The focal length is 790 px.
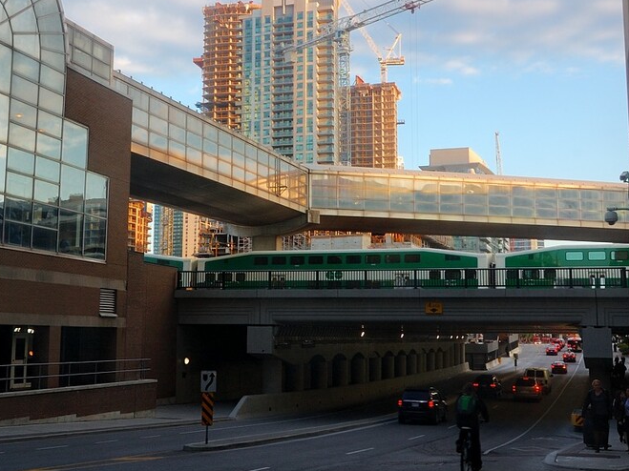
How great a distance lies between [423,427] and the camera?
35.2 meters

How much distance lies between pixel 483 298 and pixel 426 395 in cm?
585

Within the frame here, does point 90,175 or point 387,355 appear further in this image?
point 387,355

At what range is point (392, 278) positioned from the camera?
44882 millimetres

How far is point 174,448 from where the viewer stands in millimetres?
22273

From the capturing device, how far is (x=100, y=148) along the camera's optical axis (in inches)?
1427

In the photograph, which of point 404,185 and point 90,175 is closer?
point 90,175

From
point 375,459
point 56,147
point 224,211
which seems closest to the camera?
point 375,459

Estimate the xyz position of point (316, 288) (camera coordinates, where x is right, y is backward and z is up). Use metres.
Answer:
(0.10, -42.13, -2.81)

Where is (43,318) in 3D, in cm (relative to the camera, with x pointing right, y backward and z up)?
(-1098, -3202, -338)

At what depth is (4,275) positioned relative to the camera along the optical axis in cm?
3008

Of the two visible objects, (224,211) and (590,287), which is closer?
(590,287)

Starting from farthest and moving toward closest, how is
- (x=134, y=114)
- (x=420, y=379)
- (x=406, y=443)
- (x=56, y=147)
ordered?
1. (x=420, y=379)
2. (x=134, y=114)
3. (x=56, y=147)
4. (x=406, y=443)

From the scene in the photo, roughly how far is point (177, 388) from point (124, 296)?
30.4ft

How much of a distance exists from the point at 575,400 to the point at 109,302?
32.4 meters

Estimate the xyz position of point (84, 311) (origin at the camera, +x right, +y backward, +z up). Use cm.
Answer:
(-1005, -3457, -331)

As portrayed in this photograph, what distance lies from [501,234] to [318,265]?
32.3 m

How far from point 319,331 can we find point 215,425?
15049mm

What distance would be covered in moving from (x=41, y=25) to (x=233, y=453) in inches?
822

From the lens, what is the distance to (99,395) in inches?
1305

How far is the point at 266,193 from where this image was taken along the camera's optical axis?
57.2 metres

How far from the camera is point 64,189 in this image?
1328 inches

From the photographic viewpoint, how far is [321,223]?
6751 cm
